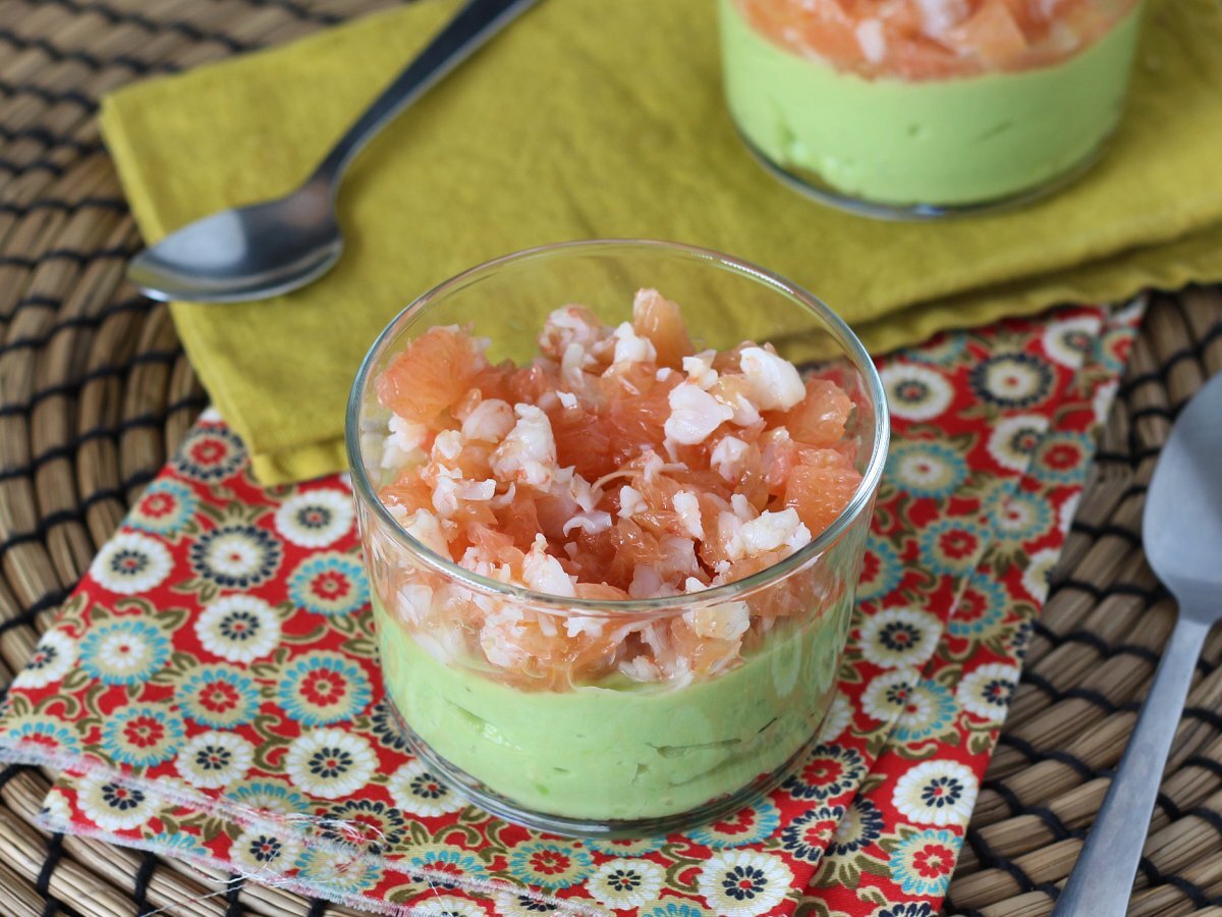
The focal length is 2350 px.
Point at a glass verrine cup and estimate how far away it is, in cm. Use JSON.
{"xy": [537, 642], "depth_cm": 34.6}
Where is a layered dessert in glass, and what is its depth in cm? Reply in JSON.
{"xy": [612, 531], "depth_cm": 36.1}
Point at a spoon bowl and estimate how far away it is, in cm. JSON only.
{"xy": [244, 251], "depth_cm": 48.0}
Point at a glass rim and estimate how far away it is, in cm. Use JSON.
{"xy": [659, 601], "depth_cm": 33.9}
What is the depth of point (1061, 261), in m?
0.480
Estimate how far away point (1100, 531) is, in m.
0.436
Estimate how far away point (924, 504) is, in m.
0.437
